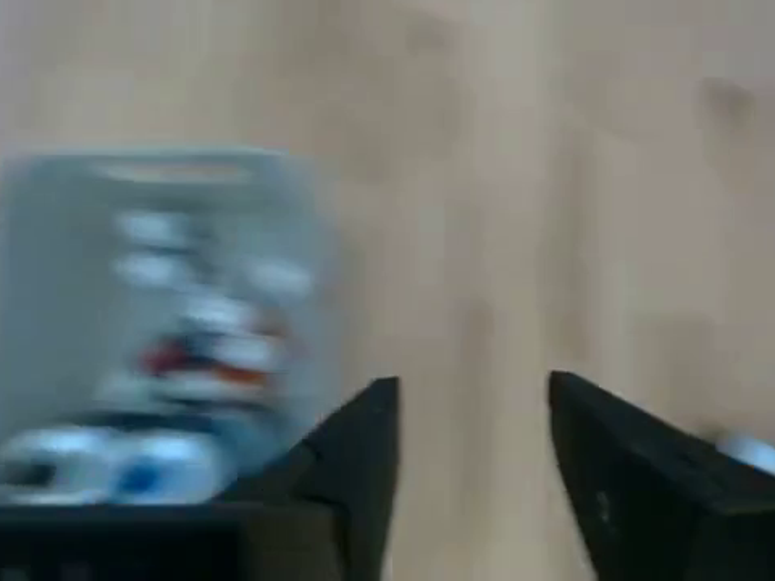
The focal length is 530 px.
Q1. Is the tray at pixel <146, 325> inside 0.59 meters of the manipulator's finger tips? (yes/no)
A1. Yes.

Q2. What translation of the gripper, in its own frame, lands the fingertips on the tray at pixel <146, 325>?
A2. Left: 0.165 meters / down: 0.059 meters / forward: 0.170 meters.

